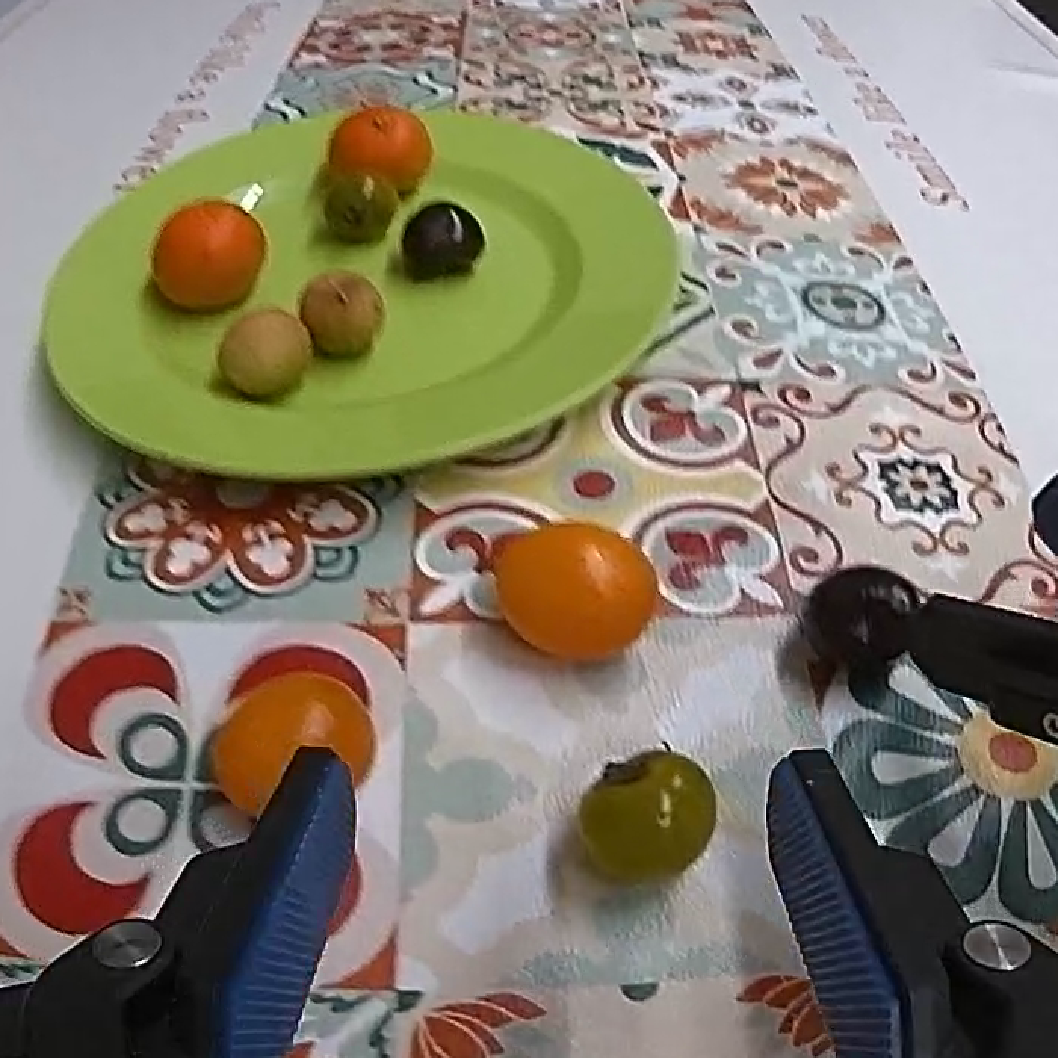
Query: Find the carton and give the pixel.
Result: No carton in view, so I can't say.
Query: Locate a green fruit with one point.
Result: (649, 816)
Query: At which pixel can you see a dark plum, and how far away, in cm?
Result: (853, 620), 21.2 cm
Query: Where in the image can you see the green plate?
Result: (543, 352)
